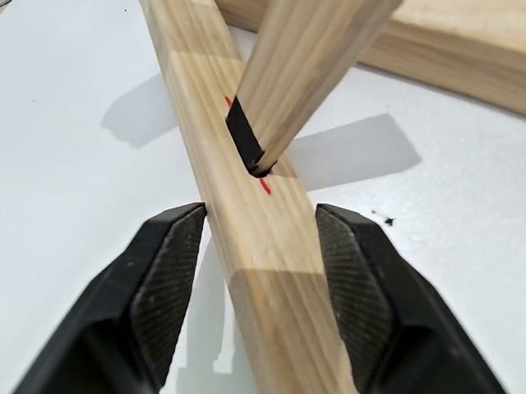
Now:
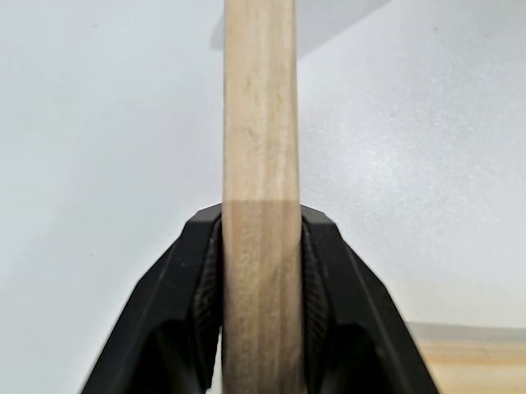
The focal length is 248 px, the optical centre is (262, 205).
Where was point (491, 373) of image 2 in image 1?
out of view
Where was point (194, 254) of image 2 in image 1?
on the gripper
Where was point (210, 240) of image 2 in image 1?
on the gripper
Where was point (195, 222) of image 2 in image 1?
on the gripper
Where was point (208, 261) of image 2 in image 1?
on the gripper
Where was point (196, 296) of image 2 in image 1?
on the gripper
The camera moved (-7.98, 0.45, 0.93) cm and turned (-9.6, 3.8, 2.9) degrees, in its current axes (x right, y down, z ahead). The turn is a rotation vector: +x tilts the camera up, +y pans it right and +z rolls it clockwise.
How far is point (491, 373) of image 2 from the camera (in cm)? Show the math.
Same point in image 1: out of view, so can't triangulate
Estimated depth ≈ 9.3 cm
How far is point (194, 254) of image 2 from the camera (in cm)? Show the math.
Same point in image 1: it moves with the camera, so can't triangulate
Estimated depth ≈ 6.3 cm
